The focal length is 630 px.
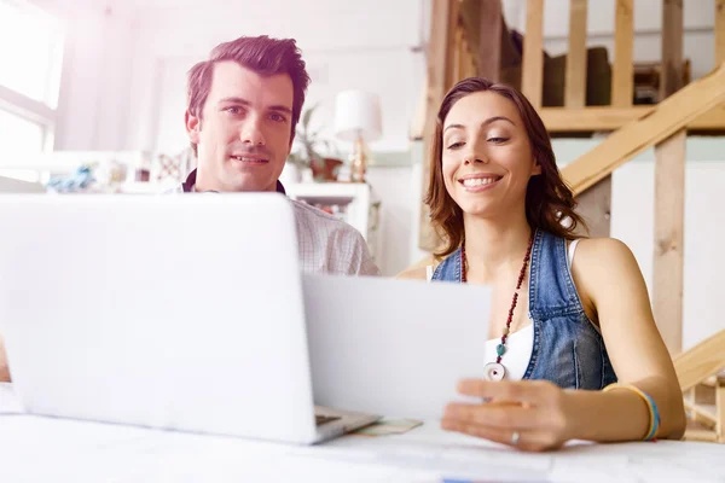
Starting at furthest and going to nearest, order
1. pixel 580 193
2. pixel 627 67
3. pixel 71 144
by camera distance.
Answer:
pixel 71 144
pixel 627 67
pixel 580 193

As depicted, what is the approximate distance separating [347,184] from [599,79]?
1371 millimetres

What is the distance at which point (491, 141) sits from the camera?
3.78ft

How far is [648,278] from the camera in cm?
306

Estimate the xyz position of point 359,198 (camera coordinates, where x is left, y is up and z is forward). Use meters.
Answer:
(0.02, 0.23, 3.45)

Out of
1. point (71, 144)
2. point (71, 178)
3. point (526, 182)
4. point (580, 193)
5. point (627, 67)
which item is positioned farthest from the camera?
point (71, 144)

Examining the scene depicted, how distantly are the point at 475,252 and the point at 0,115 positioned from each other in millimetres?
4153

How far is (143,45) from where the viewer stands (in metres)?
5.08

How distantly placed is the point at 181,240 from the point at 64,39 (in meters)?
4.98

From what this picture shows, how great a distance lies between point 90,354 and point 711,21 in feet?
16.2

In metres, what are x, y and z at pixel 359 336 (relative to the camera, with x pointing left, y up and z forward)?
(0.00, -0.08, 0.53)

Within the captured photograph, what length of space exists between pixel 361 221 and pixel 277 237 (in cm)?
296

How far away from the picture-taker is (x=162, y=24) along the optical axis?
5.07 metres

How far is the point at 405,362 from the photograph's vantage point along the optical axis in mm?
523

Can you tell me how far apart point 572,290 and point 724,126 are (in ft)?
6.99

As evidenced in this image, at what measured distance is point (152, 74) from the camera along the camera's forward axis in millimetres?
4977

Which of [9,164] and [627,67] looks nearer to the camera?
[627,67]

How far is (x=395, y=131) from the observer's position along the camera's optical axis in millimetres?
4418

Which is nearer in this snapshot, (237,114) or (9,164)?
(237,114)

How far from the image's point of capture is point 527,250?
1.19 m

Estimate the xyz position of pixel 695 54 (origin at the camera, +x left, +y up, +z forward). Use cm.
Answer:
(-232, 130, 442)

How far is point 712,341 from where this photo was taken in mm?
1655

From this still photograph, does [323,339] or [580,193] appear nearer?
[323,339]
